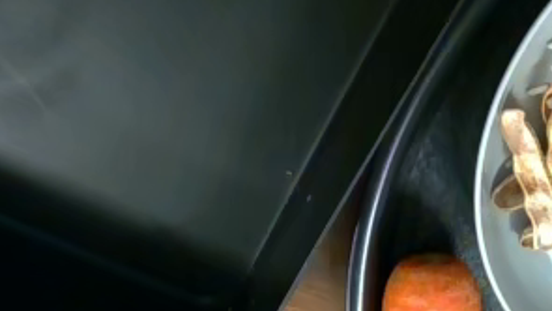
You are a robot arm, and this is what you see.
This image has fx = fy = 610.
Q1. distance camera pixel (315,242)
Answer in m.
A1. 0.186

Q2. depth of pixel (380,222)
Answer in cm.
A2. 19.4

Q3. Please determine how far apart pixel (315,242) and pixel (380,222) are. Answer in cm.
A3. 2.4

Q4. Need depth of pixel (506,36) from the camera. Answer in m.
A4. 0.174

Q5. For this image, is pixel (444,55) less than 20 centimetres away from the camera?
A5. Yes.

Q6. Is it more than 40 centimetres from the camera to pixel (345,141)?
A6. No.

